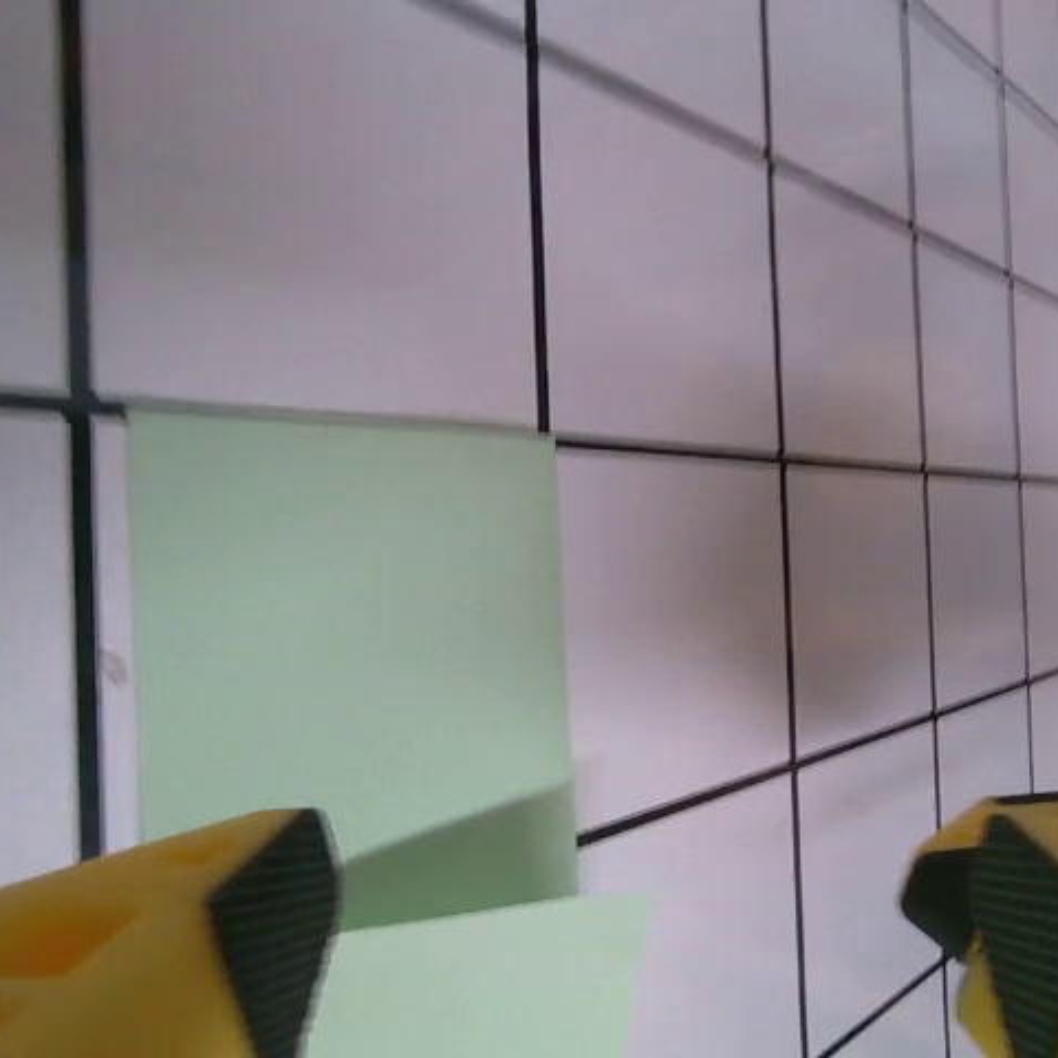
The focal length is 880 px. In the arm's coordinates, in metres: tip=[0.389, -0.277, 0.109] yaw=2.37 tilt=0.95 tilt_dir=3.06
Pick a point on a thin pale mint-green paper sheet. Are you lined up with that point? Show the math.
Thin pale mint-green paper sheet: at (349, 583)
Where the gripper would land if lowered straight down: (257, 747)
Offset right in the picture ≈ 0.017 m
Offset up in the picture ≈ 0.032 m
Picture right, in the arm's axes = (cos(yaw), sin(yaw)) = (cos(2.37), sin(2.37)) = (-0.717, 0.697)
Picture up, in the arm's axes = (-sin(yaw), cos(yaw)) = (-0.697, -0.717)
Move = offset right × picture right + offset up × picture up = 0.017 × (-0.717, 0.697) + 0.032 × (-0.697, -0.717) = (-0.034, -0.011) m
New position = tip + move = (0.389, -0.277) + (-0.034, -0.011) = (0.355, -0.288) m
Length of the move = √((-0.034)² + (-0.011)²) = 0.036 m
Lined up (within 0.02 m)? 0.036 ≥ 0.02, so no
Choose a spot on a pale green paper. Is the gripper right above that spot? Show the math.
Pale green paper: at (525, 981)
Where the gripper would land if lowered straight down: (257, 747)
Offset right in the picture ≈ 0.065 m
Offset up in the picture ≈ -0.062 m
Picture right, in the arm's axes = (cos(yaw), sin(yaw)) = (cos(2.37), sin(2.37)) = (-0.717, 0.697)
Picture up, in the arm's axes = (-sin(yaw), cos(yaw)) = (-0.697, -0.717)
Move = offset right × picture right + offset up × picture up = 0.065 × (-0.717, 0.697) + (-0.062) × (-0.697, -0.717) = (-0.003, 0.090) m
New position = tip + move = (0.389, -0.277) + (-0.003, 0.090) = (0.386, -0.187) m
Length of the move = √((-0.003)² + 0.090²) = 0.090 m
Lined up (within 0.02 m)? 0.090 ≥ 0.02, so no
